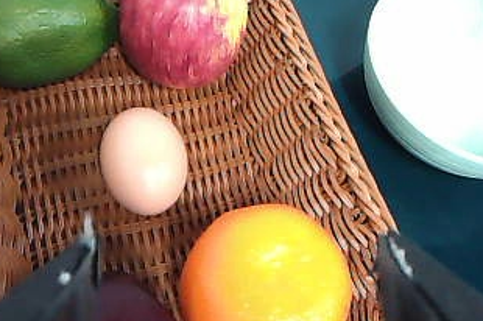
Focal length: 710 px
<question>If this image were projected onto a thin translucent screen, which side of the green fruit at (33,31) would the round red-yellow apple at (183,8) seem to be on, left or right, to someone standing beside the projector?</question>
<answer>right</answer>
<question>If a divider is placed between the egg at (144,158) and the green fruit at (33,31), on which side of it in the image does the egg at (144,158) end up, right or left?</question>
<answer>right</answer>
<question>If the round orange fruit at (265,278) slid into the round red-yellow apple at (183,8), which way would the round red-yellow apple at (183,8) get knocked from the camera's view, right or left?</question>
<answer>left</answer>
